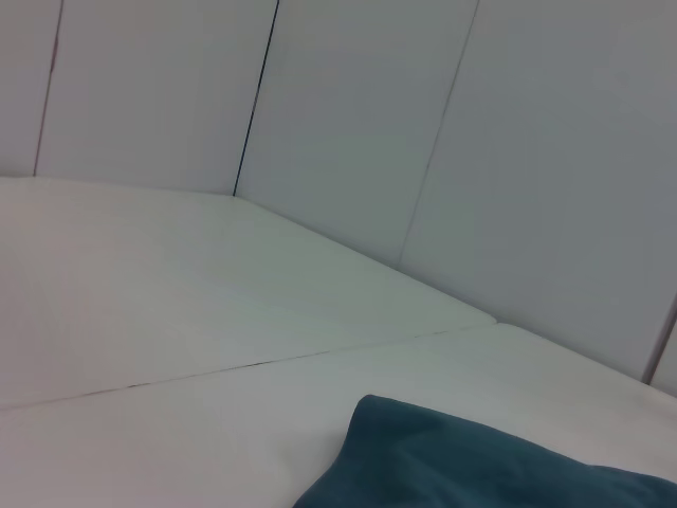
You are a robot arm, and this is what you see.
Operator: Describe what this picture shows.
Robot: A soft, cloth-like item sits at the lower right on a pale surface with a thin seam across it, in front of plain upright panels.
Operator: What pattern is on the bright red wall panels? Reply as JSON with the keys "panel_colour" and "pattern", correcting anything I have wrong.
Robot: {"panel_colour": "pale grey or white, not red", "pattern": "none, just plain panels with thin seams"}
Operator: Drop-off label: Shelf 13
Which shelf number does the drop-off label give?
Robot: Shelf 13
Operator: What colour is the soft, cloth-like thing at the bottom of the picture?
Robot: Dark teal
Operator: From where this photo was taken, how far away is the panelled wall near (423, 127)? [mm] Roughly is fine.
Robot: 977 mm.
